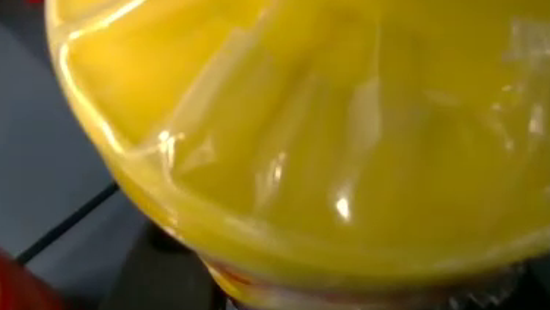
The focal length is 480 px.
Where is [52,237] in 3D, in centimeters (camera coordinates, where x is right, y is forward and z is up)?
(-11.9, 25.5, -4.4)

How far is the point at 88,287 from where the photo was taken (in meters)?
0.241

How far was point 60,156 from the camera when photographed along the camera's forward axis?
0.910 feet

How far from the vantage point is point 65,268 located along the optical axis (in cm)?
24.6

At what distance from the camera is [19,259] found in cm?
24.8

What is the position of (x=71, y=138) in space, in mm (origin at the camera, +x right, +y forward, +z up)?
(-122, 283, 10)

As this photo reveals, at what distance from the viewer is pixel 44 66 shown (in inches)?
12.18

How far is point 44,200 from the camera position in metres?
0.264

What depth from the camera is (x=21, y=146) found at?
0.920 ft

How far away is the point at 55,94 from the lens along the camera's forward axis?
11.78 inches

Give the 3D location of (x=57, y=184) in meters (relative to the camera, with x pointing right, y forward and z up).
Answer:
(-0.123, 0.269, -0.017)

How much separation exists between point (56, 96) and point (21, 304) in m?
0.179

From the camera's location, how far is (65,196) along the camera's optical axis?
0.871 feet
